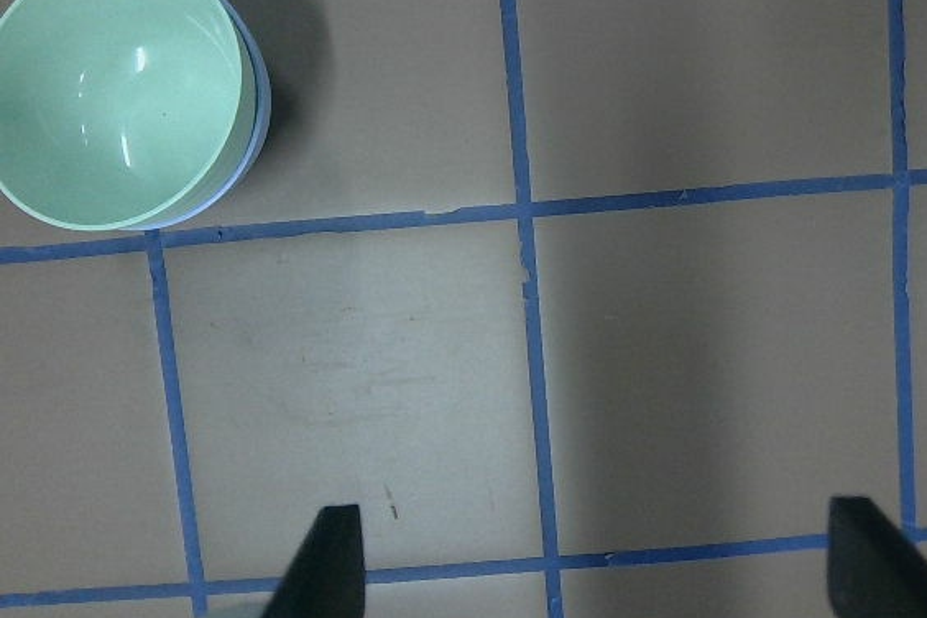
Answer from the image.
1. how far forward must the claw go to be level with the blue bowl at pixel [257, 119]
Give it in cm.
Approximately 27.8 cm.
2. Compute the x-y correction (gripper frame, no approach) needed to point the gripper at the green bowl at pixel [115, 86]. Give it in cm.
You'd move 26.9 cm to the left and 12.2 cm up.
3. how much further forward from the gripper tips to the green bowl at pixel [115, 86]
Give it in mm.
323 mm in the pointing direction.
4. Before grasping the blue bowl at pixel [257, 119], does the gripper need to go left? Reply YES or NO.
YES
